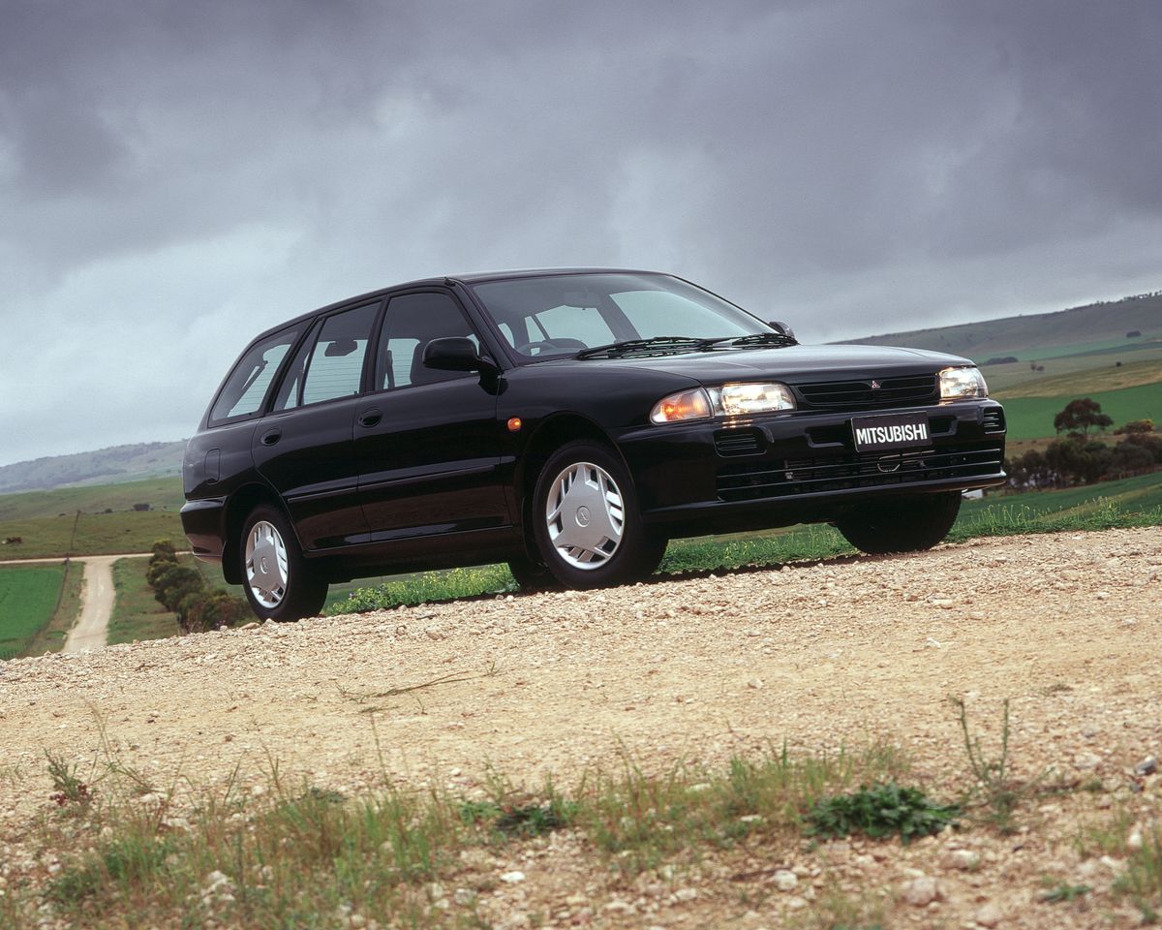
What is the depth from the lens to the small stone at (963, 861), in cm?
310.4
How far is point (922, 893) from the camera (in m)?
2.943
